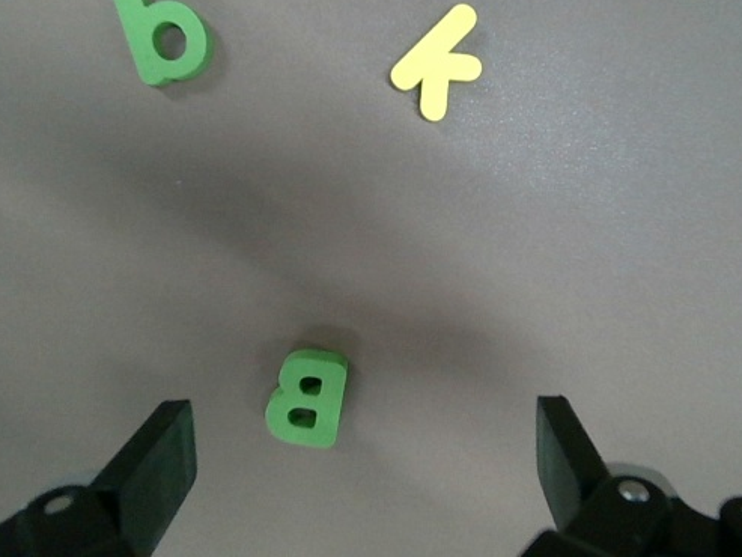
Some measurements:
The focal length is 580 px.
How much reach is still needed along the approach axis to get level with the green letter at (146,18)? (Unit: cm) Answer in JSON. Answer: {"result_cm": 2.9}
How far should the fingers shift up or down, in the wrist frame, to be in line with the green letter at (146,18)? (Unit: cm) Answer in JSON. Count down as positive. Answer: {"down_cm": -11.3}
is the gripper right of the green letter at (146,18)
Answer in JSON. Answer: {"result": true}
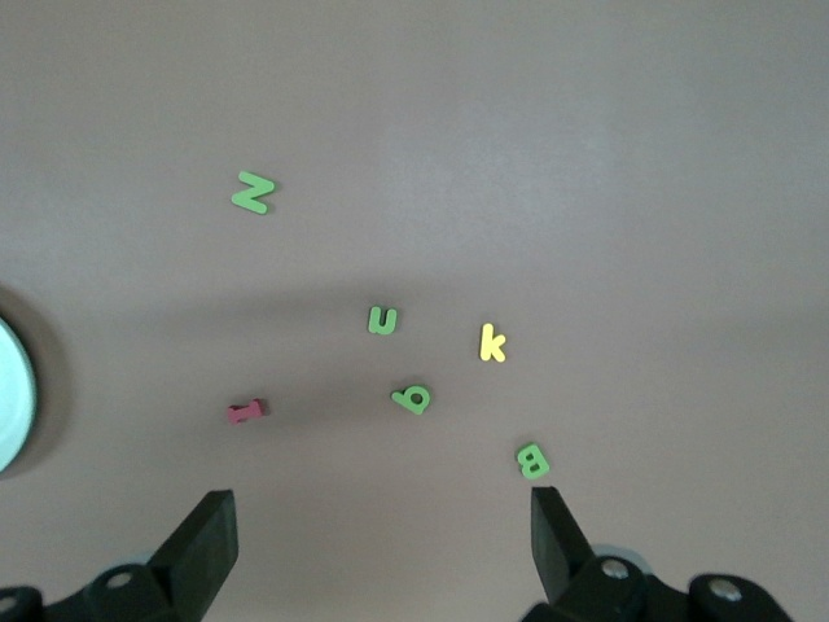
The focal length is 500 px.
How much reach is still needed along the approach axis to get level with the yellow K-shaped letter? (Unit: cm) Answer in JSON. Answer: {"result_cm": 29.0}
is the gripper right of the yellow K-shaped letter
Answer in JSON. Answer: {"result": false}
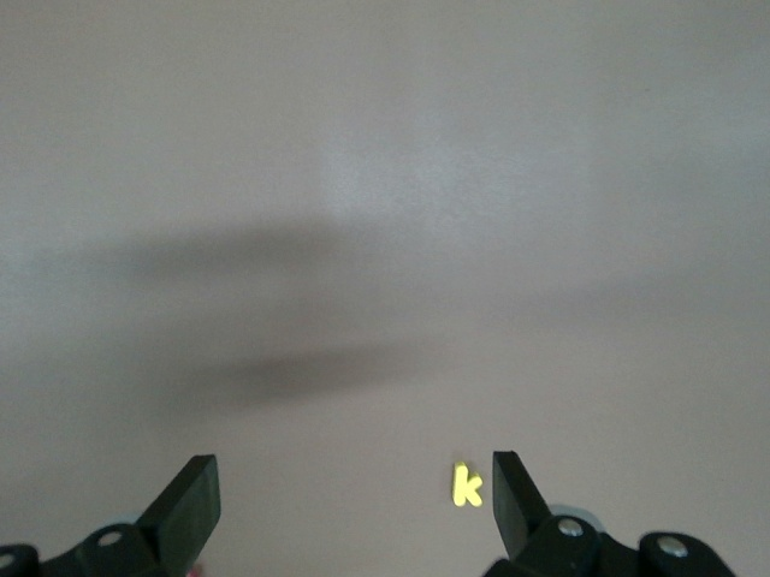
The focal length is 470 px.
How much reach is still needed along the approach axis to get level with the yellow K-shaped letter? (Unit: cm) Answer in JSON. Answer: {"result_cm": 17.7}
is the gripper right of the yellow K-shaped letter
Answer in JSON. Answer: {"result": false}
